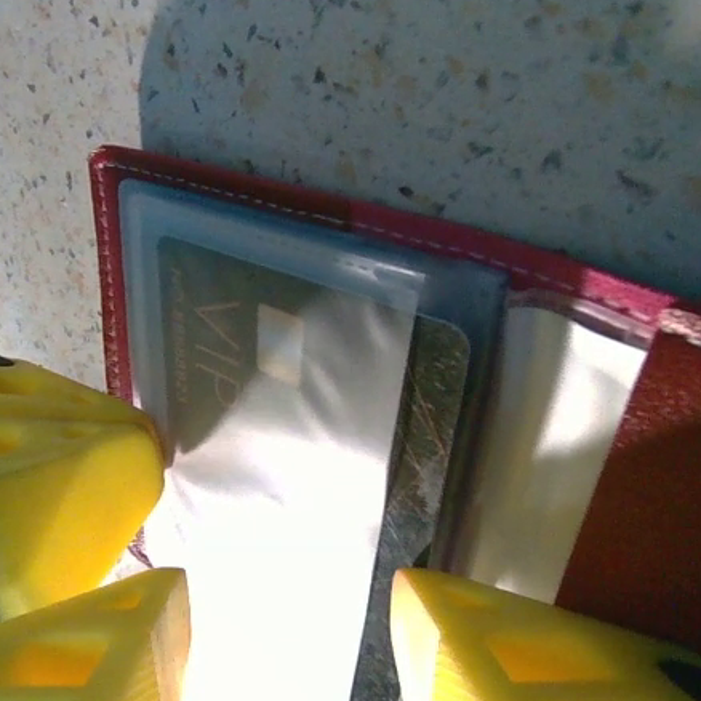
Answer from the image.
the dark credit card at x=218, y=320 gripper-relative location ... left 1.2 cm, then up 3.5 cm, then forward 2.4 cm
